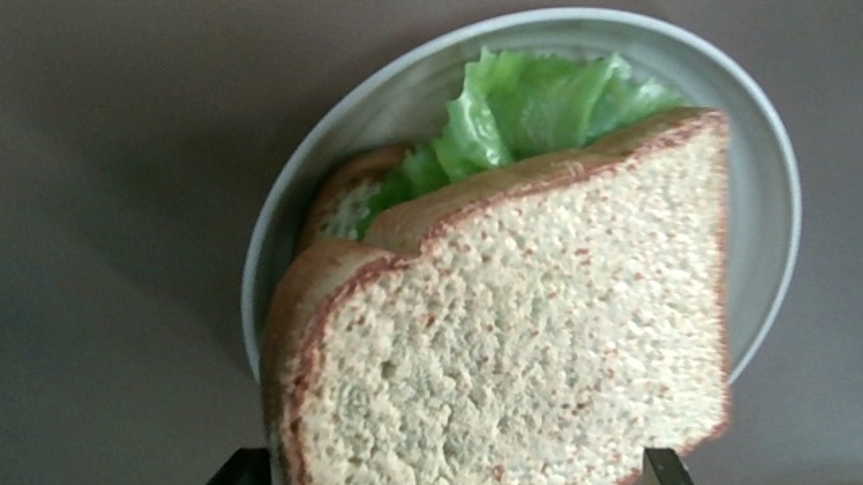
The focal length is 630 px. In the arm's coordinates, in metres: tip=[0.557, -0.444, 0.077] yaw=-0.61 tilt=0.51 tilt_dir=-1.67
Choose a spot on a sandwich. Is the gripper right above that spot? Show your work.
Sandwich: pixel (511, 364)
Where the gripper would land: (459, 460)
Offset right in the image ≈ 0.014 m
Offset up in the image ≈ 0.028 m
Image right, in the arm's axes = (cos(yaw), sin(yaw)) = (cos(-0.61), sin(-0.61)) = (0.820, -0.573)
Image up, in the arm's axes = (-sin(yaw), cos(yaw)) = (0.573, 0.820)
Move = offset right · image right + offset up · image up = 0.014 · (0.820, -0.573) + 0.028 · (0.573, 0.820) = (0.028, 0.015) m
New position = tip + move = (0.557, -0.444) + (0.028, 0.015) = (0.585, -0.429) m
Distance to move = √(0.028² + 0.015²) = 0.032 m
Lined up (within 0.02 m)? 0.032 ≥ 0.02, so no
